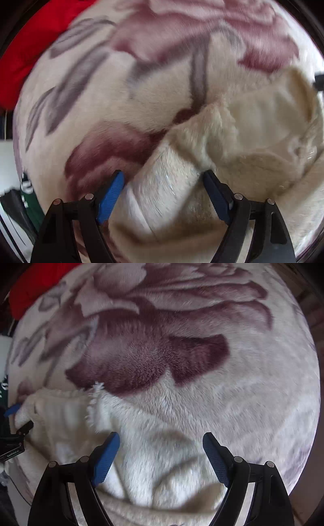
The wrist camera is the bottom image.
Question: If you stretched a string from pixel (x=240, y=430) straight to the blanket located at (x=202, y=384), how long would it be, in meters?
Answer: About 0.068 meters

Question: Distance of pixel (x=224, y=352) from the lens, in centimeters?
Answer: About 11.7 centimeters

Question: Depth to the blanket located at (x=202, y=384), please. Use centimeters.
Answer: About 12.1 centimeters

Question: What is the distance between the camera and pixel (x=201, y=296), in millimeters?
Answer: About 116 millimeters

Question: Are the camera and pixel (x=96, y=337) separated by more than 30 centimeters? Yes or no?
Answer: No

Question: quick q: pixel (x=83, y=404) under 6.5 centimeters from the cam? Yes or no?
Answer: No

